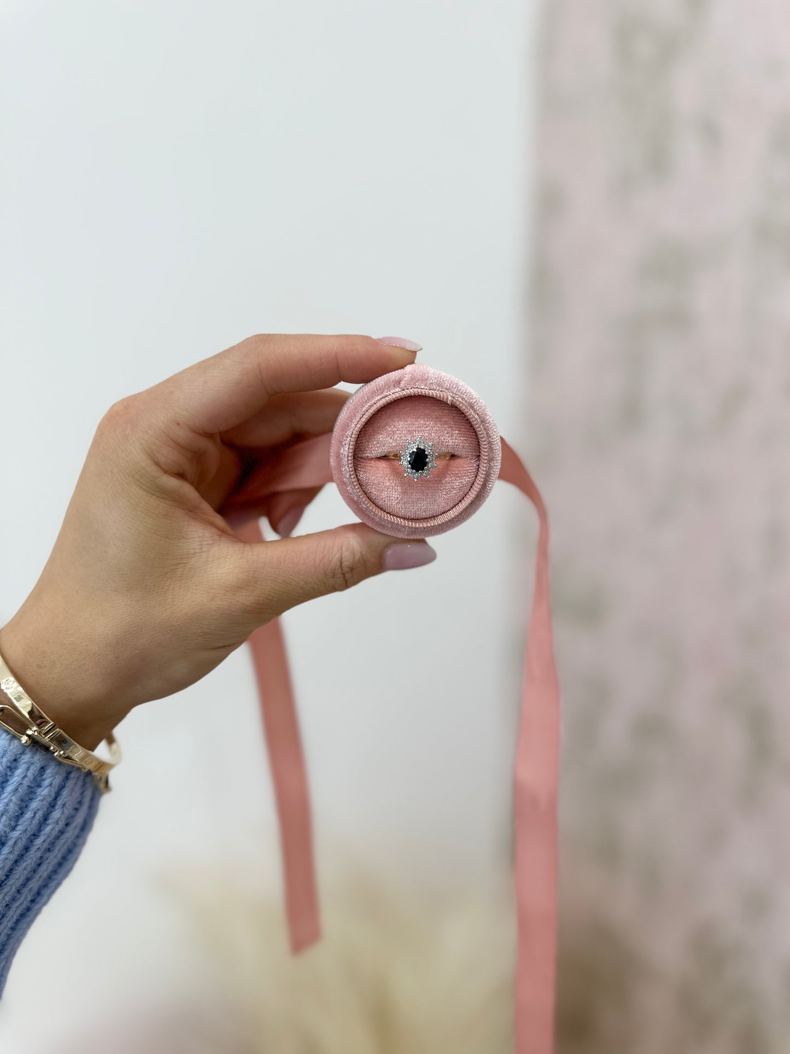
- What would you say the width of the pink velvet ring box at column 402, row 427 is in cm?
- 4.8 centimetres.
